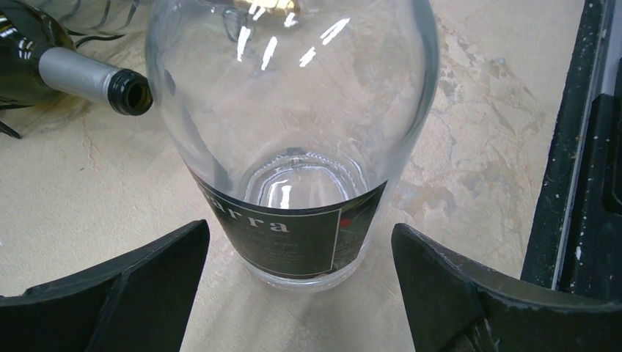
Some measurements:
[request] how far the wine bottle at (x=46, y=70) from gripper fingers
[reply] 0.202 m.
